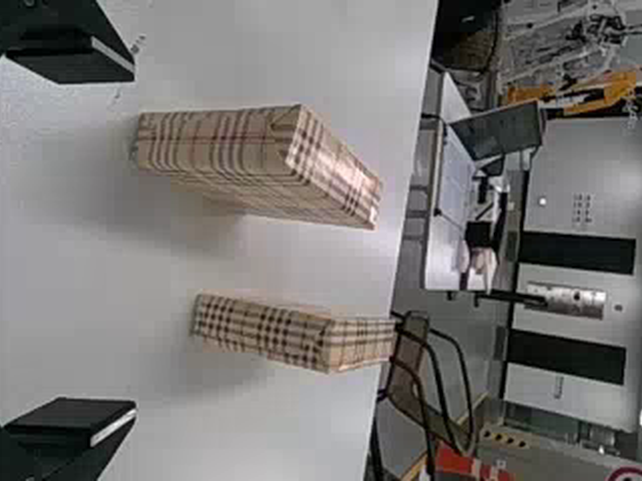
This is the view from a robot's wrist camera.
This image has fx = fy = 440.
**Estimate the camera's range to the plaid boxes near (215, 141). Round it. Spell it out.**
twenty centimetres

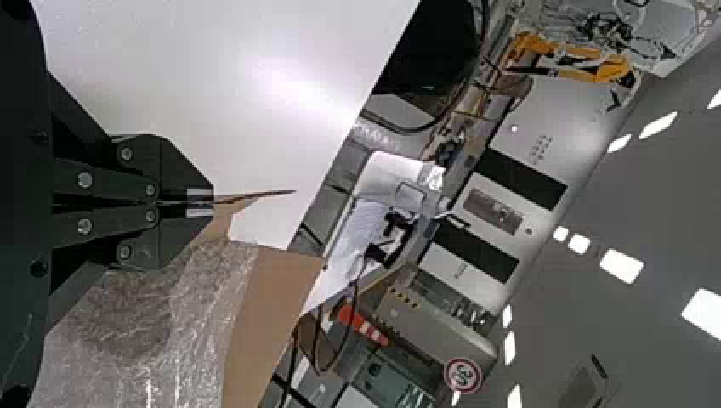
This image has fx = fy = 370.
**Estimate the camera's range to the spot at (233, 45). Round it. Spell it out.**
thirty-one centimetres

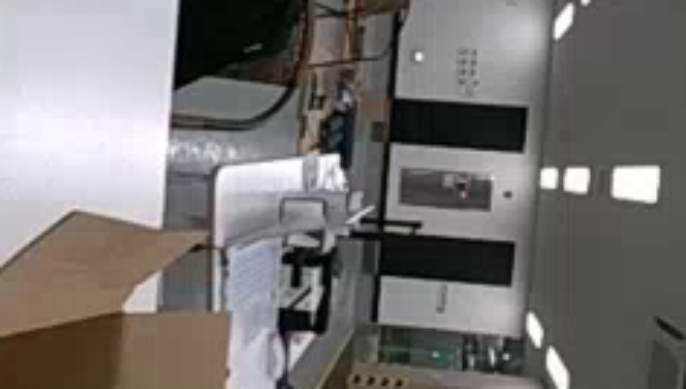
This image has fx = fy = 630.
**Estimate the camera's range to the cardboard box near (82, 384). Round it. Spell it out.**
thirty-seven centimetres

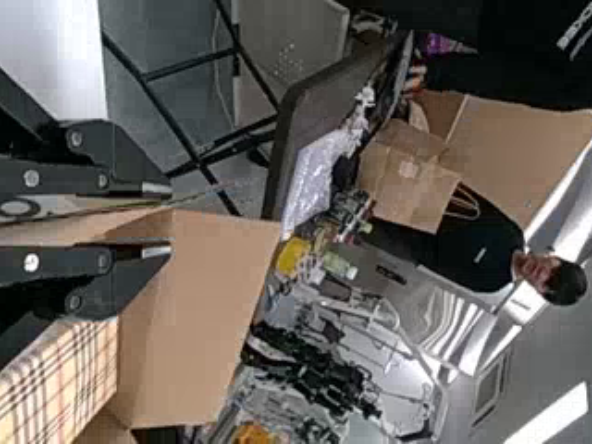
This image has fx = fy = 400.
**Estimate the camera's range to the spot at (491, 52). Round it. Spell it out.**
one hundred eight centimetres

